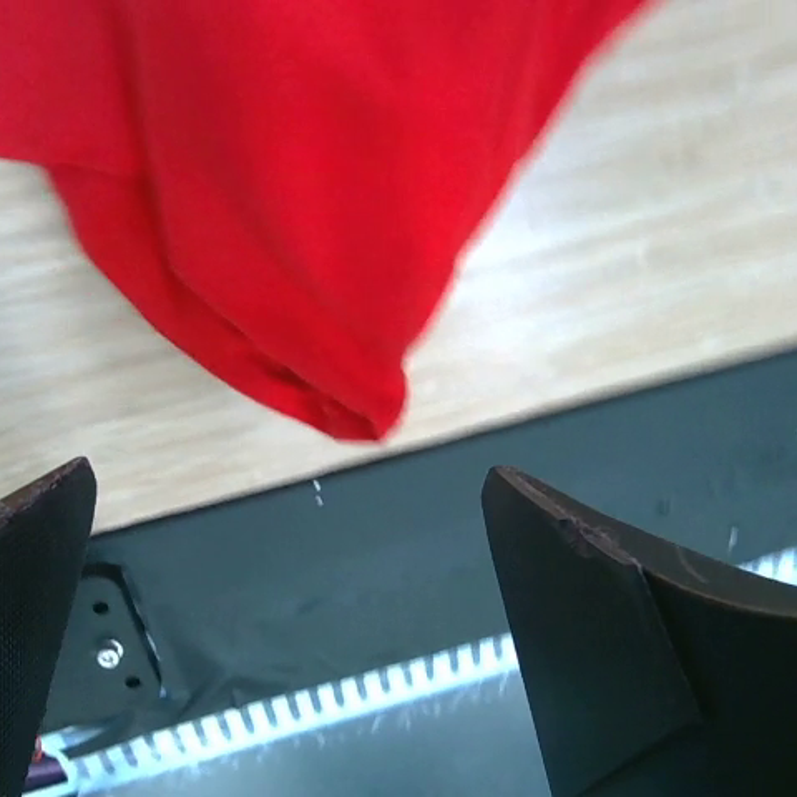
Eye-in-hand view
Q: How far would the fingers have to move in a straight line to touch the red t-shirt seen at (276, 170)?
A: ~0.109m
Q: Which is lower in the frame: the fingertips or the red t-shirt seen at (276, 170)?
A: the fingertips
